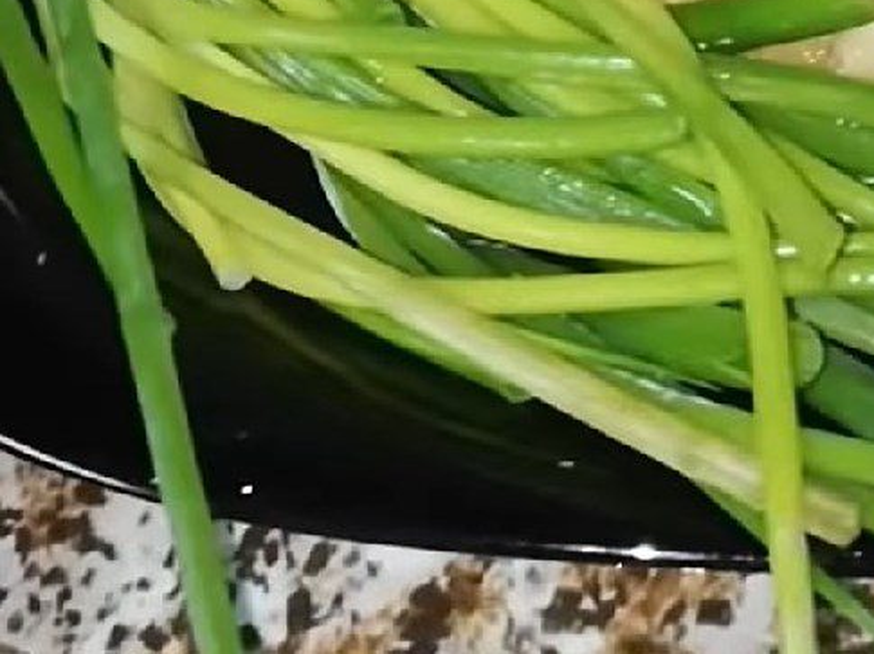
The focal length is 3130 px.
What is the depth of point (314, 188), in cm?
52.6
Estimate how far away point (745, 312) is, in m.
0.47
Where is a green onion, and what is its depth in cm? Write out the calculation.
Location: (491, 346)
Edges: (134, 141), (853, 535)
Apparent size = √((853 - 134)² + (535 - 141)²) = 820 px
Physical size ≈ 12.6 cm
Depth = focal length · physical size / apparent size = 3130 · 12.6 / 820 = 48.1 cm
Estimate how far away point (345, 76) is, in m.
0.51
